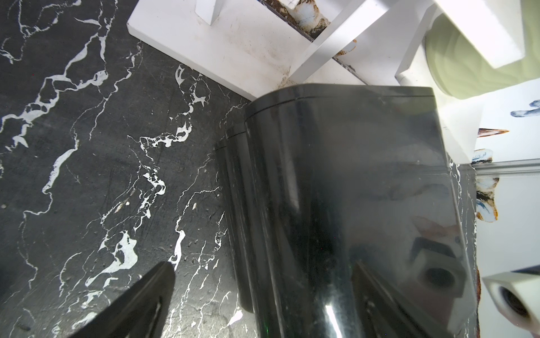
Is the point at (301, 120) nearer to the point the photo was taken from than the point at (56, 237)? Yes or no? Yes
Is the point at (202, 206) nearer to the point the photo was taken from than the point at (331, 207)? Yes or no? No
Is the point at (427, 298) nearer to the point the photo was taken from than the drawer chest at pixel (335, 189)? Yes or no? No
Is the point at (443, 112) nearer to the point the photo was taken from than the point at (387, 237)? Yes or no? No
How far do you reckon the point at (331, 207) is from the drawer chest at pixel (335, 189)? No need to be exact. Looks like 1 cm.
